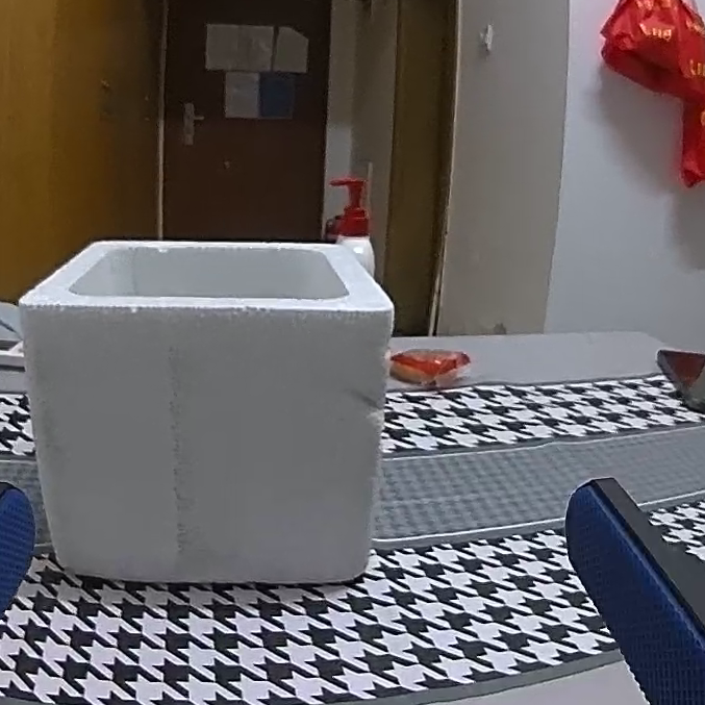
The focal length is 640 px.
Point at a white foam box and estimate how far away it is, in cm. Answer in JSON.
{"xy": [209, 387], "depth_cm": 29.8}
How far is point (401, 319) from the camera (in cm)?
320.3
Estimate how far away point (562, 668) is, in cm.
26.3
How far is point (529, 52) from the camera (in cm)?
165.9
